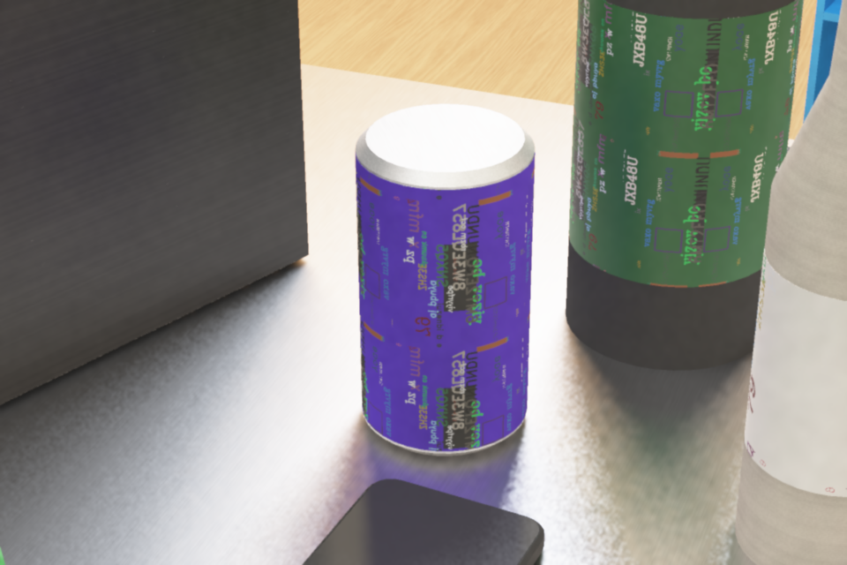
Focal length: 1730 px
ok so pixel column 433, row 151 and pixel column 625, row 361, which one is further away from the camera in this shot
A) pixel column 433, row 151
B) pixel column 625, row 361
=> B
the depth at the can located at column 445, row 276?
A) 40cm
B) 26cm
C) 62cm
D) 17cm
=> C
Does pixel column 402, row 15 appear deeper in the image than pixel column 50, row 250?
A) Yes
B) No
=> A
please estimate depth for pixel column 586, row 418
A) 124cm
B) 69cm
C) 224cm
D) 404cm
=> B
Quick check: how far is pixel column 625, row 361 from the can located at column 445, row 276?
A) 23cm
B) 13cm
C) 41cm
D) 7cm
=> B
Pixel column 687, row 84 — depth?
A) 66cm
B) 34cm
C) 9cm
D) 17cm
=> A
